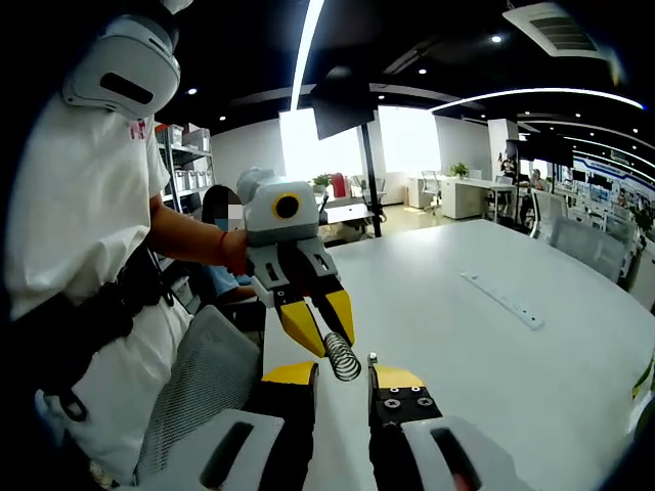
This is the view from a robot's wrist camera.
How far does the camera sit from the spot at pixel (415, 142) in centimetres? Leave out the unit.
424
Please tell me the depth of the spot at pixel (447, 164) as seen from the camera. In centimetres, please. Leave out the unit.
448
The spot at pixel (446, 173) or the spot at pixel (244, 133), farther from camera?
spot at pixel (446, 173)
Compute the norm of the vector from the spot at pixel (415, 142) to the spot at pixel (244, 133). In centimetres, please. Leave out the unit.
377
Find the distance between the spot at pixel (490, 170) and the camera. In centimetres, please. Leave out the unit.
463
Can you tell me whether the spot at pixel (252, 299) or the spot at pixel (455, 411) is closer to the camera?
spot at pixel (455, 411)
